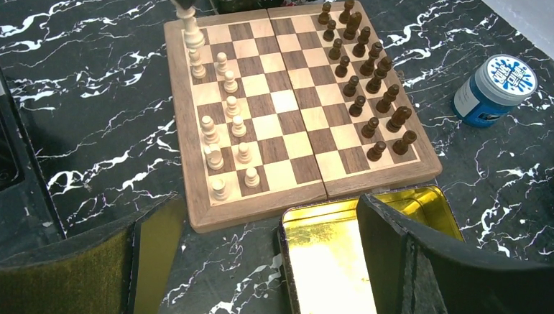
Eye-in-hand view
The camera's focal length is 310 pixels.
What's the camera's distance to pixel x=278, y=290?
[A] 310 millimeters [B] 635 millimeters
[A]
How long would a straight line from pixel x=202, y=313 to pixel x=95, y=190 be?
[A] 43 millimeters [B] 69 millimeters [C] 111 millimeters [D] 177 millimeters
[D]
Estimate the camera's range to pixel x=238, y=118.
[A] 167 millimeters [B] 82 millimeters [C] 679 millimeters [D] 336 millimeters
[D]
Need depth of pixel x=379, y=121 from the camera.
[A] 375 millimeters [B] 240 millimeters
[A]
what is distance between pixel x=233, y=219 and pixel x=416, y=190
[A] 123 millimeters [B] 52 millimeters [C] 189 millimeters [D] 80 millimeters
[C]
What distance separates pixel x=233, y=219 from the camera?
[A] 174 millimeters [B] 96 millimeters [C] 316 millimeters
[C]
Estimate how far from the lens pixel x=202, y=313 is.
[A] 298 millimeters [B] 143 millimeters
[A]
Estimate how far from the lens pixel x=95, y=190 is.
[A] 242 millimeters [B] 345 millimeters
[B]
